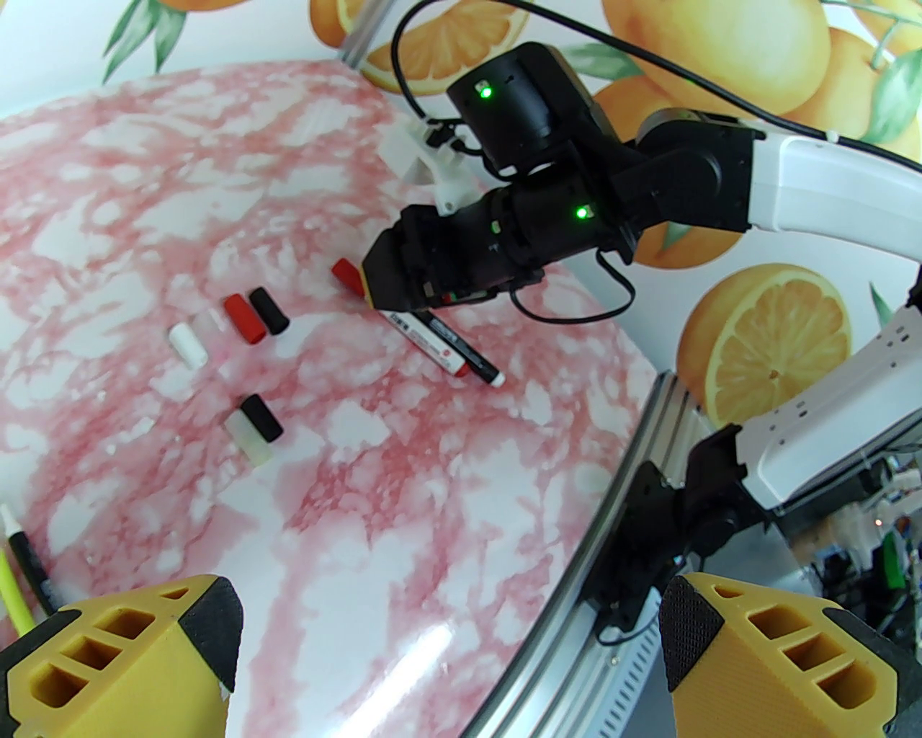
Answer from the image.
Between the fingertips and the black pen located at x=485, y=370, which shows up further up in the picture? the black pen located at x=485, y=370
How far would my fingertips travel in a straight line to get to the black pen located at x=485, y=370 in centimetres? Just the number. 34.0
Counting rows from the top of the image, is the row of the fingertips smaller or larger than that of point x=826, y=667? smaller
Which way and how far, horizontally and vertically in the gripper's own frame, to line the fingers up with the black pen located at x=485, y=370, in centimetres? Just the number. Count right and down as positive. [5.2, 11.1]
